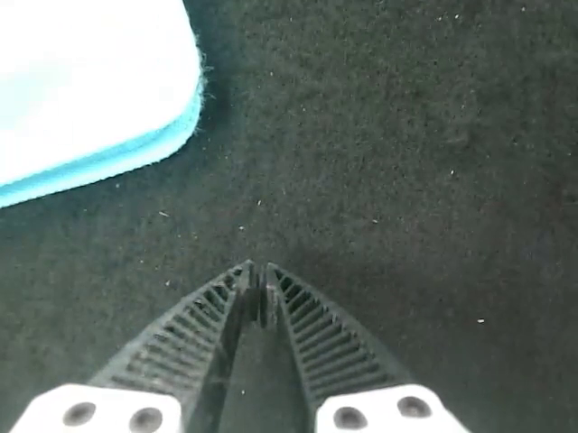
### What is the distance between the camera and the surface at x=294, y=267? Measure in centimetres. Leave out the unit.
14.5

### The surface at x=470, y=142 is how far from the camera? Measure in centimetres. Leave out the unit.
14.5

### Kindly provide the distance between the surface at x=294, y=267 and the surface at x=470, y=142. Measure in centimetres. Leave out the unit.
7.6

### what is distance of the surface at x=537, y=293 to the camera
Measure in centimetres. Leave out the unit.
14.0

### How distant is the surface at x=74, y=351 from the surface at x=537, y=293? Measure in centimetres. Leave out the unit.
16.2

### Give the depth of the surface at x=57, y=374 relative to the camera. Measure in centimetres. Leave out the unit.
14.5

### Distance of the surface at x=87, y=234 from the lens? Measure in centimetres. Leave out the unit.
14.9

